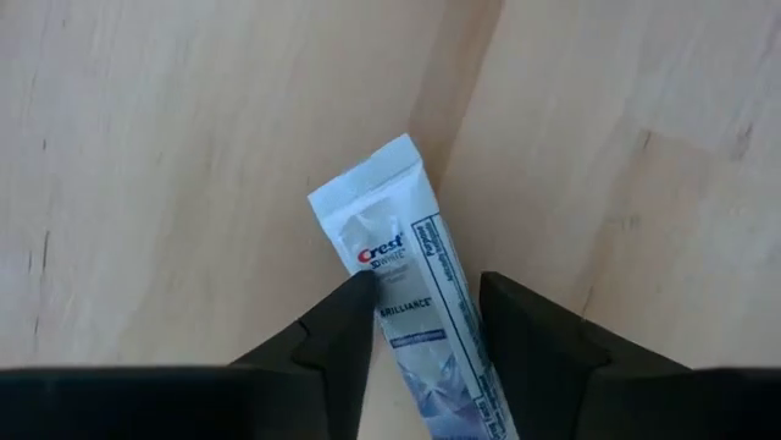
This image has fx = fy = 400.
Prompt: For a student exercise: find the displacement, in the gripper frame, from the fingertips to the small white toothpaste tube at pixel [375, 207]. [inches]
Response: Left 0.6 inches, up 1.0 inches, back 0.2 inches.

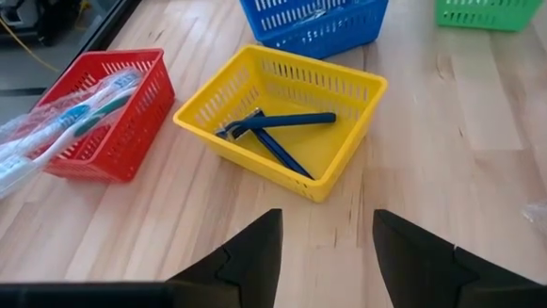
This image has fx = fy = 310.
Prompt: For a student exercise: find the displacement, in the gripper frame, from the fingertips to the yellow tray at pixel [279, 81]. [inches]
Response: Left 1.3 inches, up 1.4 inches, forward 8.9 inches.

